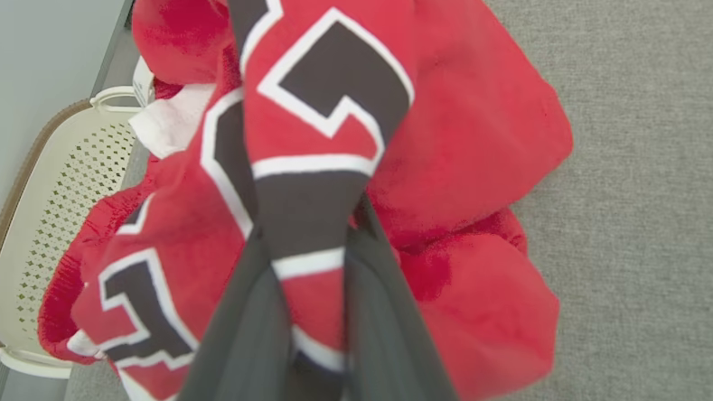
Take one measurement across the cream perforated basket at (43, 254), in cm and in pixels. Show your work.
Real size: about 30.7 cm
Edge pixels: (11, 369), (88, 100)
Size in the image = sqrt((88 - 11)^2 + (369 - 100)^2) = 280 px
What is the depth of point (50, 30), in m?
0.56
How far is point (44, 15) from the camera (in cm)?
55.2
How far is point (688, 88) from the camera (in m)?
0.19
